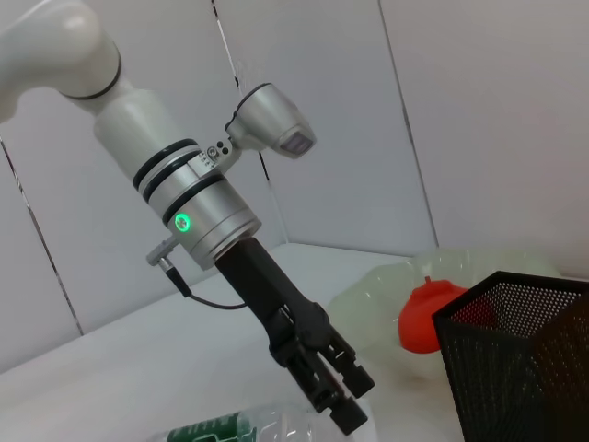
- the spot at pixel (323, 123) depth estimate: 0.88 metres.
- measured distance the spot at pixel (280, 248) to the spot at pixel (440, 300): 0.61 metres.
- front-most of the spot at pixel (202, 216), the spot at pixel (440, 300): The spot at pixel (202, 216).
